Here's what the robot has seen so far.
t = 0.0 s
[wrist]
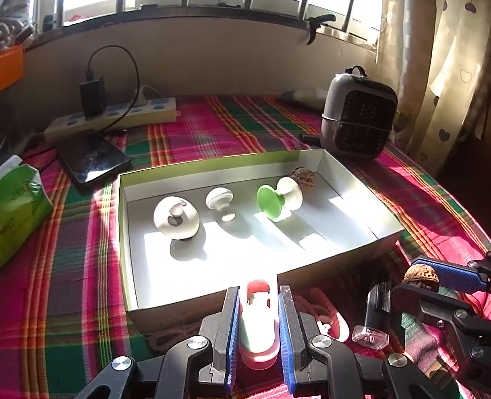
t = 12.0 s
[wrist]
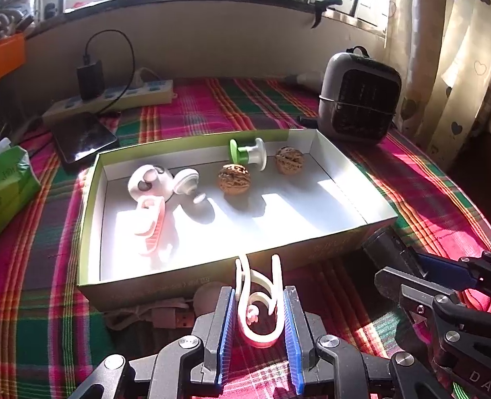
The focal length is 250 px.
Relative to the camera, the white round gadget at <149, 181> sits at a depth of 20.6 centimeters.
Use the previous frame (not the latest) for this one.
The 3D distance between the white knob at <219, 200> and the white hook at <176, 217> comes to 4.5 centimeters.
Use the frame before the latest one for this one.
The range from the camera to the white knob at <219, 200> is 22.9 centimeters.
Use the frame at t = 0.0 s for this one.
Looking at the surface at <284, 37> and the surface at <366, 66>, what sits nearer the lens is the surface at <284, 37>.
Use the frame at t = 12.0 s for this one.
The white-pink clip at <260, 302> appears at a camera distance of 11.7 centimeters.
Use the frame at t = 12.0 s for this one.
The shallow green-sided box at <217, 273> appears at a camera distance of 14.2 centimeters.
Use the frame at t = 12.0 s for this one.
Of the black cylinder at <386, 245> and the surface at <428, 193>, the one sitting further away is the surface at <428, 193>.
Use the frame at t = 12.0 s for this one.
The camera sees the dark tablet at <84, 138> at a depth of 28.2 centimeters.
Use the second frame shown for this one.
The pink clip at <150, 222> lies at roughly 17.2 centimeters from the camera.
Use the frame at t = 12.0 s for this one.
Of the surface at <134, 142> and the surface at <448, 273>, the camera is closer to the surface at <448, 273>.
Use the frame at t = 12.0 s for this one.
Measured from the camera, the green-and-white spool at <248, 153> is 24.2 centimeters away.
